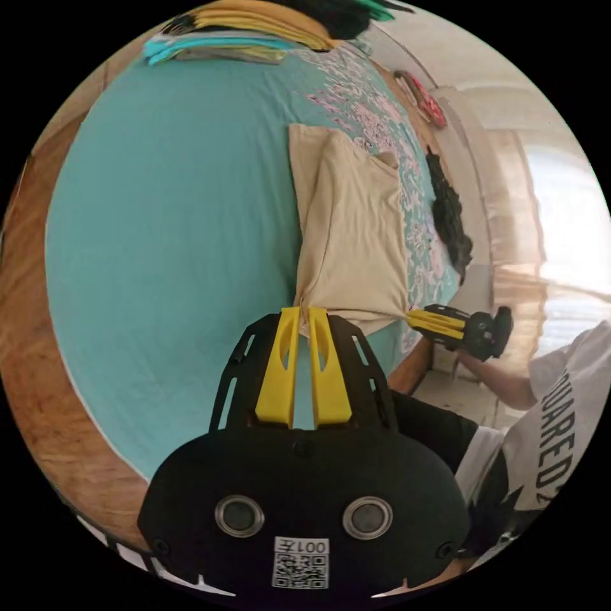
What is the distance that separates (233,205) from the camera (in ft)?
0.467

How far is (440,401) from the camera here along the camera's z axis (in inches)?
55.44

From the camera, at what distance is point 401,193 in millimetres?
326

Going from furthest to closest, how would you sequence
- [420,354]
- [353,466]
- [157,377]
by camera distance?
[420,354] → [157,377] → [353,466]

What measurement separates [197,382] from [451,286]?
2.698 feet

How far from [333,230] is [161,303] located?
19.6cm

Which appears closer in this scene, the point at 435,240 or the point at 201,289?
the point at 201,289

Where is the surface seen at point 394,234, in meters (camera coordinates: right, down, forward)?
(0.157, -0.139, 0.289)

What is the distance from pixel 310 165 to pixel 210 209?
0.137 m

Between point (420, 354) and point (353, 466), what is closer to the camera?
point (353, 466)

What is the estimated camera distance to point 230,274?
146mm

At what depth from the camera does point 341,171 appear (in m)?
0.199

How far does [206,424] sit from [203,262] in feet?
0.486

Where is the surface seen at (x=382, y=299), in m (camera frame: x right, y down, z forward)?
(0.113, -0.018, 0.261)

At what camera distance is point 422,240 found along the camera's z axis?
15.74 inches

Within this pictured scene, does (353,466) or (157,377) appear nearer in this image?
(353,466)

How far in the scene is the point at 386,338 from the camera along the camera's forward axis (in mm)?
284

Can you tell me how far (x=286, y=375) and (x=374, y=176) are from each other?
0.351 m

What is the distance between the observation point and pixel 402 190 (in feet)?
1.076

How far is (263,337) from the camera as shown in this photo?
0.312ft

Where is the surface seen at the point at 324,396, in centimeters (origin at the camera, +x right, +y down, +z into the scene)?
(0.7, 3.5, 6.9)

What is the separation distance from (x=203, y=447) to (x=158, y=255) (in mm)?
141

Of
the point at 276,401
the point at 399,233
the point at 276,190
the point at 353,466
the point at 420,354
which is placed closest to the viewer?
the point at 353,466
